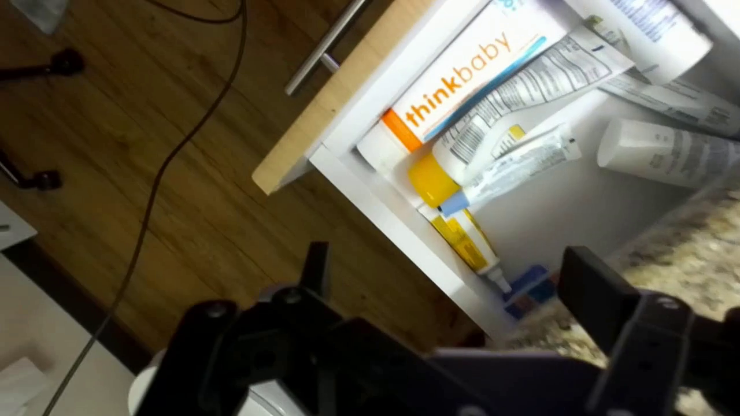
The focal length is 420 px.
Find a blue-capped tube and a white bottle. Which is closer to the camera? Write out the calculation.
Blue-capped tube: at (520, 167), depth ≈ 32.8 cm
White bottle: at (665, 153), depth ≈ 28.2 cm
Depths: 28.2 < 32.8
Closer: white bottle
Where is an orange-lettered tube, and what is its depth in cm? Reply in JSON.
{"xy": [457, 81], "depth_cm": 30.8}
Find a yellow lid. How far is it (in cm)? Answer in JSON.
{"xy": [433, 180], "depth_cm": 31.5}
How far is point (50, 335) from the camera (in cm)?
130.5
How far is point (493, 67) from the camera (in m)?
0.305
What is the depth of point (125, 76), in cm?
123.0
